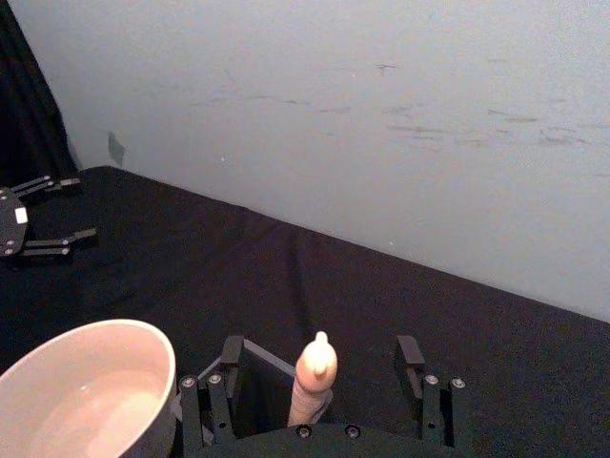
The distance from the camera to the spot at [566, 336] is 339 millimeters.
The estimated depth of the spot at [92, 378] from the camera is 309 millimeters.
In this image, the depth of the spot at [205, 260] is roughly 488 millimeters.
Measured point to point, the spot at [92, 378] and the spot at [23, 203] are 194 millimeters apart.
